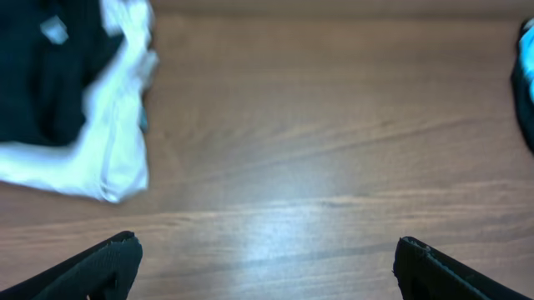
**Question:** What lateral correction lines the TCP up with the black garment at pixel (48,70)? Use inches. Round it.
**Answer:** 9 to the left

**Question:** Along the approach vector, what's the offset from the TCP to the black garment at pixel (48,70)? Use inches. Round it. Leave out the unit.
**Answer:** 9

